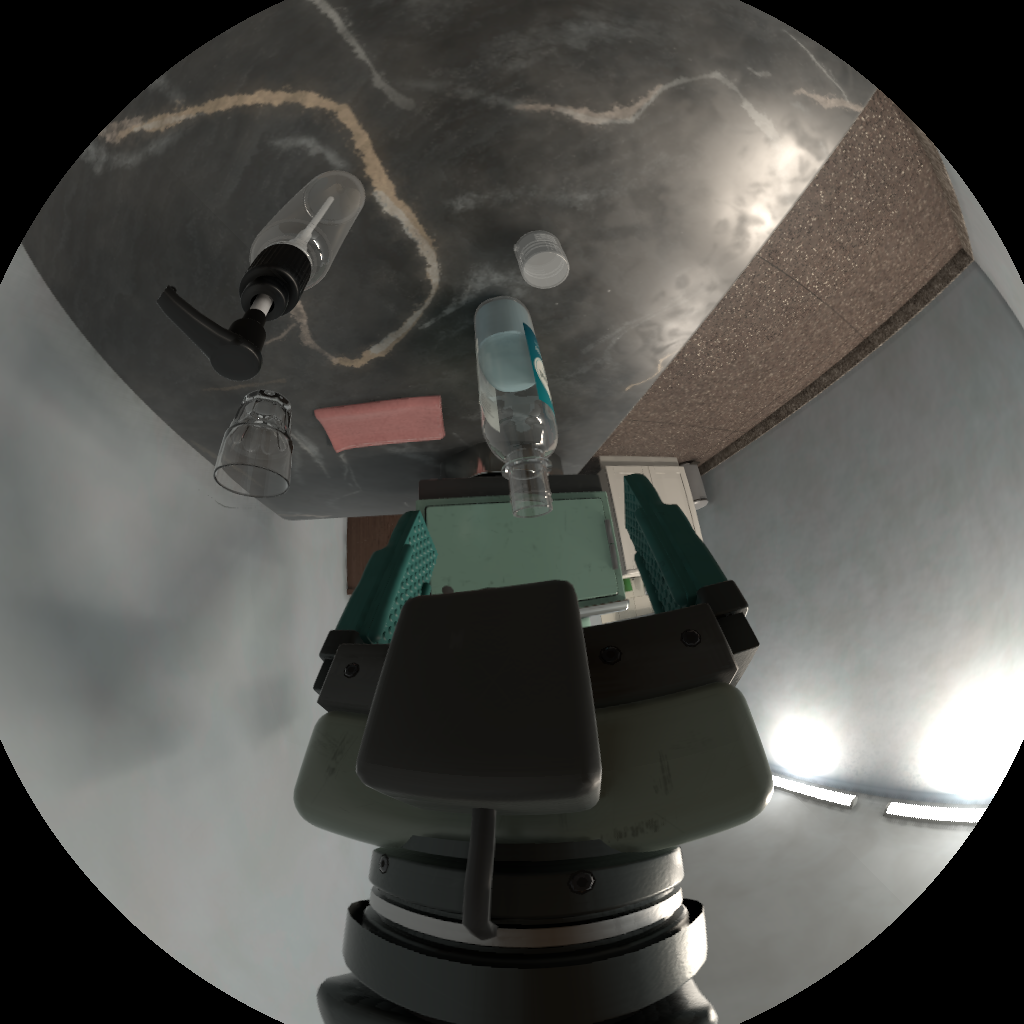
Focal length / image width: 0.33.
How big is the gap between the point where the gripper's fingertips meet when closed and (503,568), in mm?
236

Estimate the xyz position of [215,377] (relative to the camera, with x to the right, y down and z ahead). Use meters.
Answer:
(-0.289, -0.131, 0.220)

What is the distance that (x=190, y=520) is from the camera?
0.34 m

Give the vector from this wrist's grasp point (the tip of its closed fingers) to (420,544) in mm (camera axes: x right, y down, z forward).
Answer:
(-48, 12, -8)

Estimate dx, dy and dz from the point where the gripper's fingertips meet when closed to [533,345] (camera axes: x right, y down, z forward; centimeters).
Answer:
(0.9, -11.6, 5.3)

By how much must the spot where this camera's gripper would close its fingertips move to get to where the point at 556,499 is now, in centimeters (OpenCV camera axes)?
(5.1, -1.9, 27.0)

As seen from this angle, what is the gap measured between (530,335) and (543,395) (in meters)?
0.06

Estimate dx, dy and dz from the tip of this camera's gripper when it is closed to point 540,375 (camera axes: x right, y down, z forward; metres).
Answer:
(0.012, -0.090, 0.045)

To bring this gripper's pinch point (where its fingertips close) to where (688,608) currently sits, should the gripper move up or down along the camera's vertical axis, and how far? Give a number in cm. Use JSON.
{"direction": "down", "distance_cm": 1.9}

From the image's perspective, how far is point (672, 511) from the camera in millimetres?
114

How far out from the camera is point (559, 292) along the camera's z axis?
22.2 centimetres

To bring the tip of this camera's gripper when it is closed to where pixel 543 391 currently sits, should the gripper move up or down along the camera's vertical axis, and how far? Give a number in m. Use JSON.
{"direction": "up", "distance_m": 0.077}

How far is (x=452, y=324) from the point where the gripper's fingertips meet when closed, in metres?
0.18

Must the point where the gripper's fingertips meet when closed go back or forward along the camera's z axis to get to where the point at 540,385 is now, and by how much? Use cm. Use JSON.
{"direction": "forward", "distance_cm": 4.0}

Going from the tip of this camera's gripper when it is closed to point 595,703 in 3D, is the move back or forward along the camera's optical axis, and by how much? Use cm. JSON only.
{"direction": "back", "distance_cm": 10.3}

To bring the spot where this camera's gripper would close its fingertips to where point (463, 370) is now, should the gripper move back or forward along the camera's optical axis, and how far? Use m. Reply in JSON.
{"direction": "forward", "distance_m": 0.143}

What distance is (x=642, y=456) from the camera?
236.3cm

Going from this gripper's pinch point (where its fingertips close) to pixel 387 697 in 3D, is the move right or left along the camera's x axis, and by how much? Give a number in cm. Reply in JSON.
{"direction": "left", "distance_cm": 2.3}
